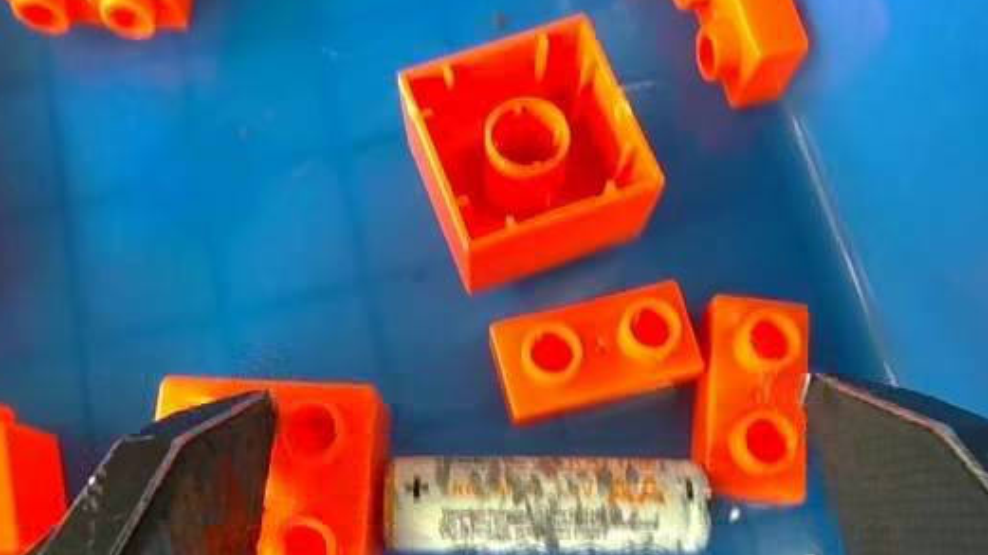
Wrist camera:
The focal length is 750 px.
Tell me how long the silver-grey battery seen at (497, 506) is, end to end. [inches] 1.8in.
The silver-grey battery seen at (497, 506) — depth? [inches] 4.2in.
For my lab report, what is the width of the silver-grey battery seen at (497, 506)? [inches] 0.5in.
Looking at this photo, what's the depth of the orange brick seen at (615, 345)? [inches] 4.5in.
